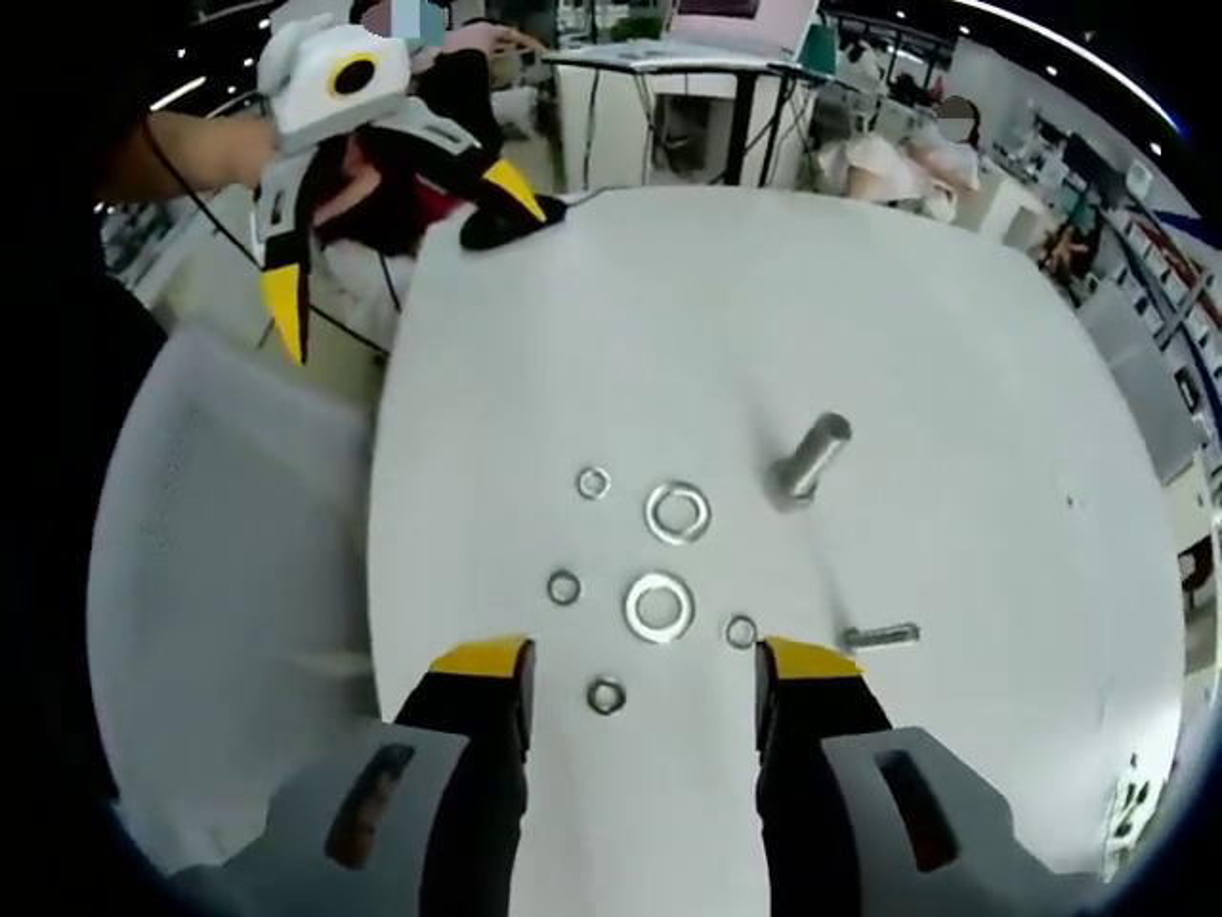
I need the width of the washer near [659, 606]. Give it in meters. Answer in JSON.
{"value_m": 0.035}
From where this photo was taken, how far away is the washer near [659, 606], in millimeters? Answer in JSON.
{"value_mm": 190}
